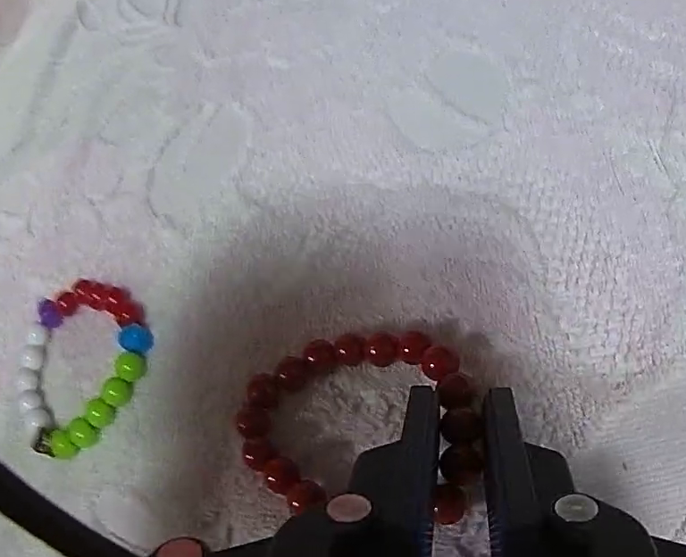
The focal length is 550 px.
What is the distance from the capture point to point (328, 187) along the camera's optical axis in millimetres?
179

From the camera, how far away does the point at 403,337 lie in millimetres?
142

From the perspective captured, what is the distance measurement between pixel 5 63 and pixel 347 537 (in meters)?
0.51

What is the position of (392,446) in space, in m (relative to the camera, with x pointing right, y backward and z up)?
(0.009, -0.101, -0.032)

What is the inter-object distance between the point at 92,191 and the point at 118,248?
1.66 inches

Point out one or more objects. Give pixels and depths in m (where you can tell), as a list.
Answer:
- white towel (623, 128): 0.153 m
- red bead bracelet (347, 416)

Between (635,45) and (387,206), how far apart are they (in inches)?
4.41

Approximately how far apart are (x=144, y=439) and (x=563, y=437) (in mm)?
119

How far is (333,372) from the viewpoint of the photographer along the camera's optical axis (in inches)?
5.79

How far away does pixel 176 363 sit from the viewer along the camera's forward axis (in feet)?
0.54

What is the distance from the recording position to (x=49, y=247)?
8.39 inches

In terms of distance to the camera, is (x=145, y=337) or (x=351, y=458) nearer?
(x=351, y=458)

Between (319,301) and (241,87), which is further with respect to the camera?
(241,87)

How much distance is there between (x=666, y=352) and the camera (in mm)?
118

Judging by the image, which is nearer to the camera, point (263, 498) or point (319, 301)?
point (263, 498)

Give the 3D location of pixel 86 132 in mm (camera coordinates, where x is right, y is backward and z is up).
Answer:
(-132, -249, 70)

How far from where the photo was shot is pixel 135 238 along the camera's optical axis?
0.20 m

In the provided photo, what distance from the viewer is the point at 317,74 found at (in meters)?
0.21
